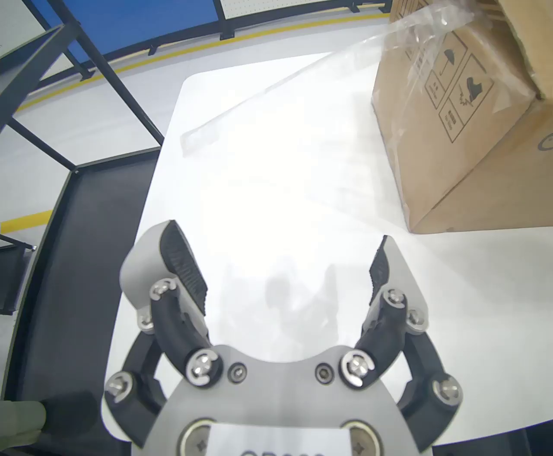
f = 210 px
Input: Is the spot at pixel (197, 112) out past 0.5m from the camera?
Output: No.
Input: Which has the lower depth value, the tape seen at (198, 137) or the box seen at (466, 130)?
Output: The box is nearer the lens.
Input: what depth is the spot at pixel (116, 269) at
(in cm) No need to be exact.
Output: That's 50cm.
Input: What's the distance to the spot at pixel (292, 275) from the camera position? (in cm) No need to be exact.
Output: About 23cm from the camera.
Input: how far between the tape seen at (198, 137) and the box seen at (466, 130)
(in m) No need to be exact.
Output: The distance is about 0.35m.
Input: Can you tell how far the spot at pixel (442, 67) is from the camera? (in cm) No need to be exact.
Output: It's about 15cm away.
